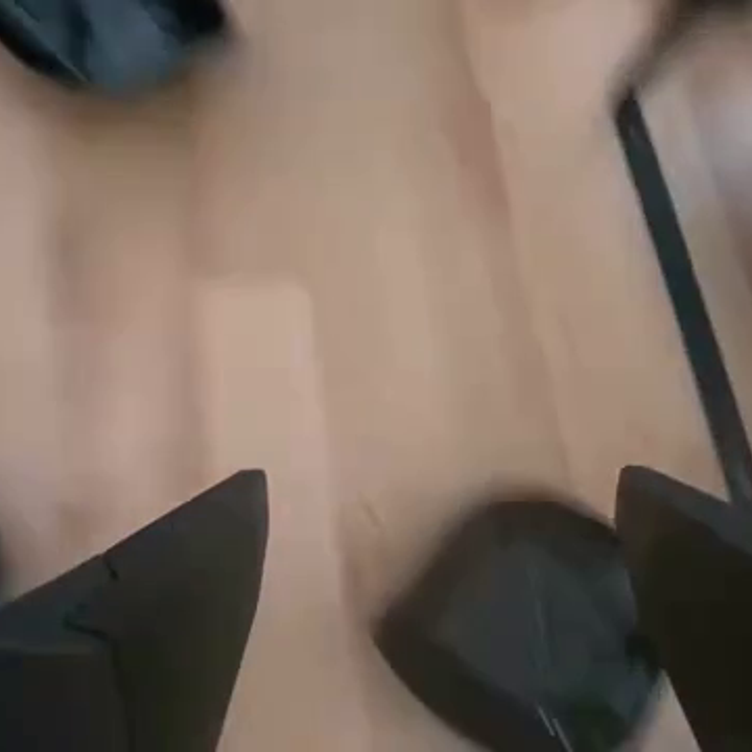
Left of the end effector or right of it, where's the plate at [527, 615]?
Right.
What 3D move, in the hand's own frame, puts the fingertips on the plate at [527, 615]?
Right: 35 mm, down: 92 mm and forward: 82 mm.
